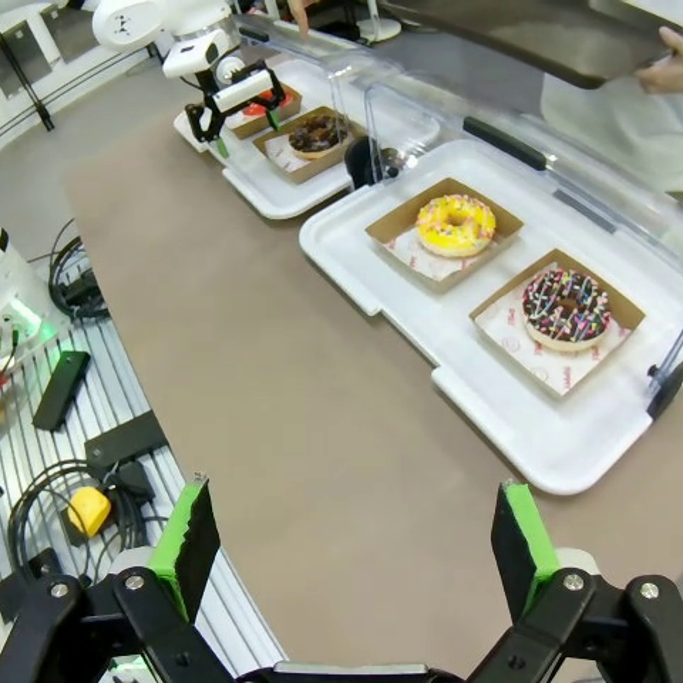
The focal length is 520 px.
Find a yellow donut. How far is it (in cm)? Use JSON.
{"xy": [457, 226], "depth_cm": 57.9}
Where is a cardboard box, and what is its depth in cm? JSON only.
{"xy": [554, 370], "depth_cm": 47.8}
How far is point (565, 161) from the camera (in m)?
0.372
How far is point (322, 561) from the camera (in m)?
0.432
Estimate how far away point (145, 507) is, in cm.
65.3
